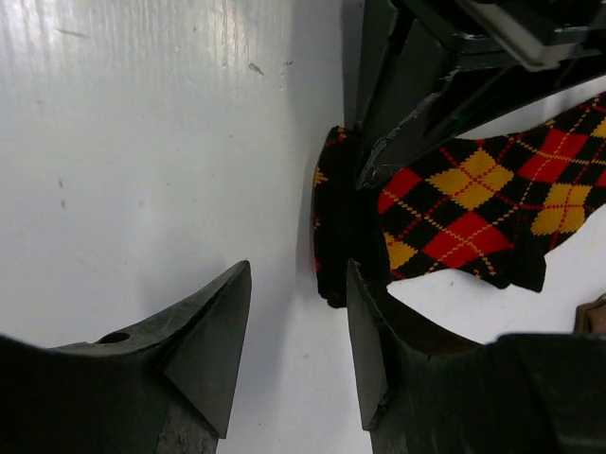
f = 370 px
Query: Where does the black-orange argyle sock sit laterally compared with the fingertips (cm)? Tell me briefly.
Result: Should be 10.5 centimeters to the right.
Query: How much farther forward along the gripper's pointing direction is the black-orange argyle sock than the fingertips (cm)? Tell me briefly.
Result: About 6.7 centimeters along the axis.
